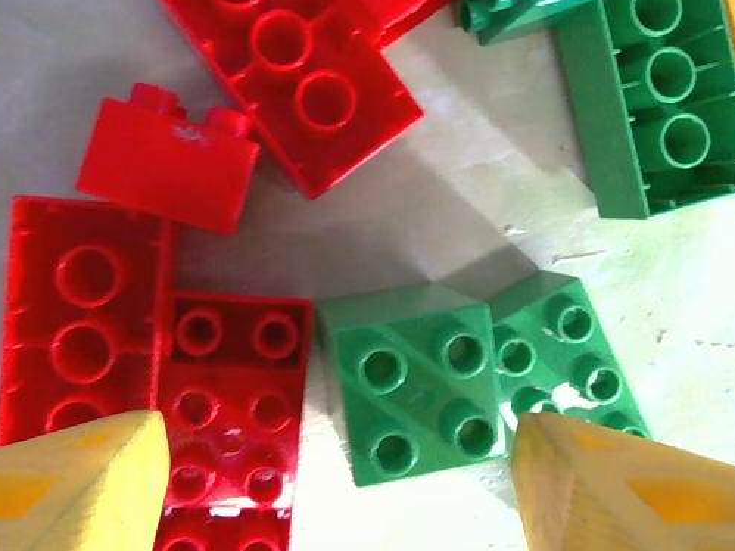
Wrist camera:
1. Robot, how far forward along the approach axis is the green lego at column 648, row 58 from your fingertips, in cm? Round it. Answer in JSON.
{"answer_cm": 7}
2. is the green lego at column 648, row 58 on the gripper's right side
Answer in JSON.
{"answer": true}
